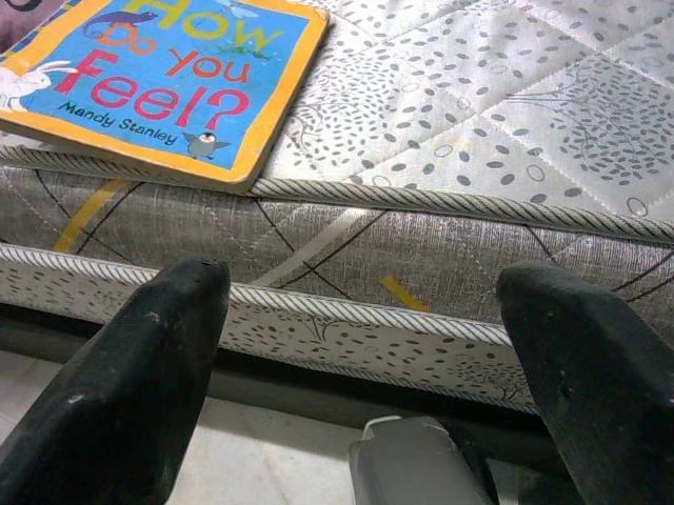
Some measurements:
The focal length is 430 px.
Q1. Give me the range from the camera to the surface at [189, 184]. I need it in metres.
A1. Approximately 0.229 m.

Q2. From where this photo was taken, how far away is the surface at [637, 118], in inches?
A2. Approximately 8.7 in.

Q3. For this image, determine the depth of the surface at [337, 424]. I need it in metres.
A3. Approximately 0.535 m.

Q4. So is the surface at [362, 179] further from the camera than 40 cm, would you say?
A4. No.

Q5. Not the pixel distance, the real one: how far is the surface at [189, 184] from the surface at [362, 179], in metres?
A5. Approximately 0.093 m.

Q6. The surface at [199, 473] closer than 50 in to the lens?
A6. Yes.

